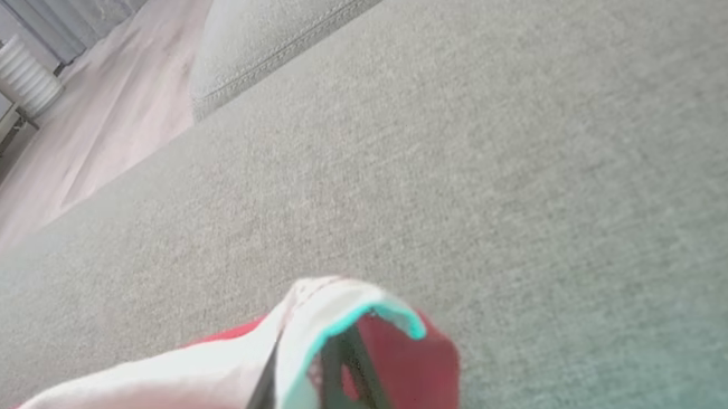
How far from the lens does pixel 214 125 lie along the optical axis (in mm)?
312

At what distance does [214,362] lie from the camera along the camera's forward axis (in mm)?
104

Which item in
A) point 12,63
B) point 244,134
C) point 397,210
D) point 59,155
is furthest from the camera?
point 12,63

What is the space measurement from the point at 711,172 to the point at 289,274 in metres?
0.107

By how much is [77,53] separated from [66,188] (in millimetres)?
2272

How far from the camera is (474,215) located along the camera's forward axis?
145 millimetres

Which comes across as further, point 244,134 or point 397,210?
point 244,134

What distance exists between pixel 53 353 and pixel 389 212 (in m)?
0.156

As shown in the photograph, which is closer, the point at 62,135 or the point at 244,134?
the point at 244,134

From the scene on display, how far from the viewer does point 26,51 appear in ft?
9.631

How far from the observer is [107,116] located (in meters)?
2.112

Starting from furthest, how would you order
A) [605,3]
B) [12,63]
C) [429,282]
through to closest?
[12,63] > [605,3] > [429,282]

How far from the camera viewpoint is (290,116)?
24.9 centimetres

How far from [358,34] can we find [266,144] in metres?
0.084

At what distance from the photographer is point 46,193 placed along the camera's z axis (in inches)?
74.47

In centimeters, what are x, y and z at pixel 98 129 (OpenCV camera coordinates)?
(-100.6, -28.9, 207.4)

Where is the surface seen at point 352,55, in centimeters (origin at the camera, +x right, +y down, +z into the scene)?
(-0.6, -6.7, 26.6)

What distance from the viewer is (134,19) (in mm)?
3302

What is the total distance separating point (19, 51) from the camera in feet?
9.506

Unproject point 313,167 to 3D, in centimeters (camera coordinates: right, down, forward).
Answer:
(-1.8, -1.3, 20.1)

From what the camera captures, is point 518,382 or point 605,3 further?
point 605,3

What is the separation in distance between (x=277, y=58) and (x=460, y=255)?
396mm

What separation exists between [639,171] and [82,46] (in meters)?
4.115
